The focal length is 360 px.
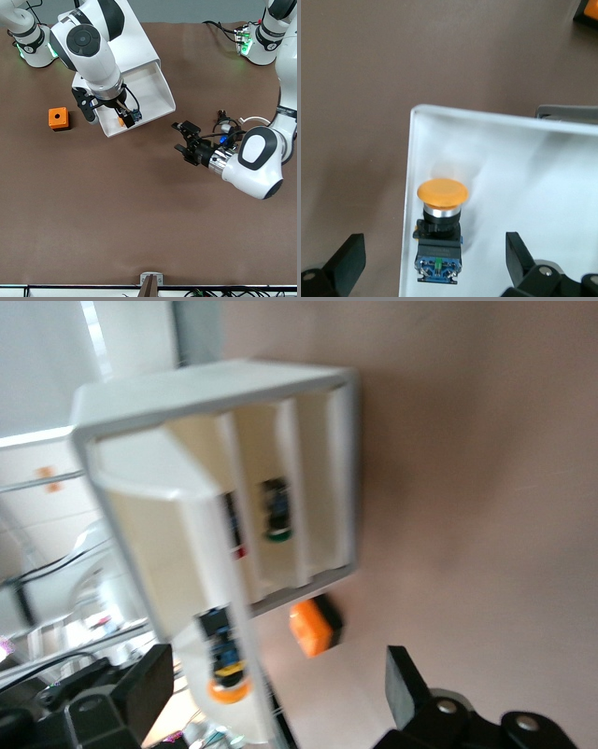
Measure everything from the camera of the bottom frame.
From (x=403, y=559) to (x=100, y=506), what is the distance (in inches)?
12.89

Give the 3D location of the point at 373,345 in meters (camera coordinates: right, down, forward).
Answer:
(0.074, -0.190, 0.372)

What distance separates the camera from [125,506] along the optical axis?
35.2cm

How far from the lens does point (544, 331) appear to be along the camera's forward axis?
0.233 meters

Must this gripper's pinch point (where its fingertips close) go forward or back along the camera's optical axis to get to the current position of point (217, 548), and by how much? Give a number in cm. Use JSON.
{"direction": "forward", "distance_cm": 10.1}

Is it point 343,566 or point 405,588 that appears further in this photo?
point 343,566

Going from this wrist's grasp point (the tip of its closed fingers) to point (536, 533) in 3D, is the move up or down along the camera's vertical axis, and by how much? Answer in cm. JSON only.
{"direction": "up", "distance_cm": 5.8}

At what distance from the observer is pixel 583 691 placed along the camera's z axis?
11.02 inches

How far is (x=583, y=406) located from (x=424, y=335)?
14.6cm

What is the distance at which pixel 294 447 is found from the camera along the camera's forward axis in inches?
15.84

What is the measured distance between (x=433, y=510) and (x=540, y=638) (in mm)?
145

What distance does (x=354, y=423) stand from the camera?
427mm

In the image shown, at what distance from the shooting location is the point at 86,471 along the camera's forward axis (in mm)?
312

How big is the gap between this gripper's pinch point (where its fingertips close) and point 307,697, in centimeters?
92.0

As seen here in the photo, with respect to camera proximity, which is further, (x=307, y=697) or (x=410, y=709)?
(x=307, y=697)

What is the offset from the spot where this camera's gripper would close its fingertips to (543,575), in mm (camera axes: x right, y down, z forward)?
(199, -26, 117)

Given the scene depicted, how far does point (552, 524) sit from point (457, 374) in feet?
0.460

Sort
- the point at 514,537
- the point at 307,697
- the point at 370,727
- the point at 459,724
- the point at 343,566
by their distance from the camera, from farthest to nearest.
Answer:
the point at 307,697 > the point at 370,727 > the point at 343,566 > the point at 514,537 > the point at 459,724

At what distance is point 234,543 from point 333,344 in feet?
0.877

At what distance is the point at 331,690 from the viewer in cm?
79.5

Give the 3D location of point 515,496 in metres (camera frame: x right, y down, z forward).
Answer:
(0.168, -0.026, 0.283)

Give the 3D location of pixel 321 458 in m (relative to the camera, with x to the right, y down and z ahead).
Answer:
(0.026, -0.091, 0.467)

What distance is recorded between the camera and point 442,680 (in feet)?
1.420

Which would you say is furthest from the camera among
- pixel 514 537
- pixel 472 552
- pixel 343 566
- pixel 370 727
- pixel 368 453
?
pixel 370 727

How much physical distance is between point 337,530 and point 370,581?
0.086 meters

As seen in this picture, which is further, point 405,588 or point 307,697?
point 307,697

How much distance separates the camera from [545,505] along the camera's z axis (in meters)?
0.264
